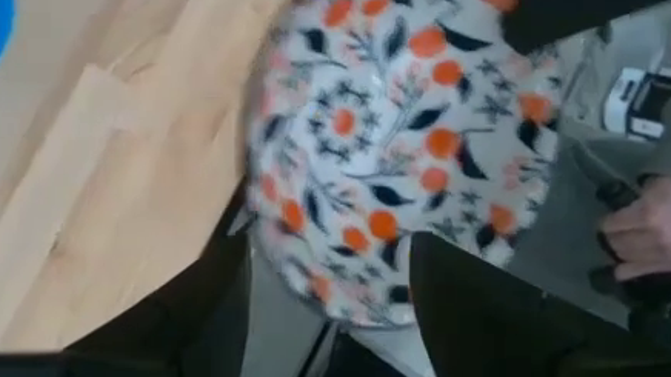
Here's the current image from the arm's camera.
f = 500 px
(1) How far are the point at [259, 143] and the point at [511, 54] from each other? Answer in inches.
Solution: about 3.7 in
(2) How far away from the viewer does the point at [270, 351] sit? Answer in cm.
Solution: about 220.0 cm
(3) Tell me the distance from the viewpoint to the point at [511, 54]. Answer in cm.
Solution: about 17.7 cm
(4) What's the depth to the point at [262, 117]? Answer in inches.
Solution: about 6.6 in
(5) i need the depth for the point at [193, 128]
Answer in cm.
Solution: about 43.4 cm
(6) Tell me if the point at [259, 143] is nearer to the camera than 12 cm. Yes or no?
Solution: no
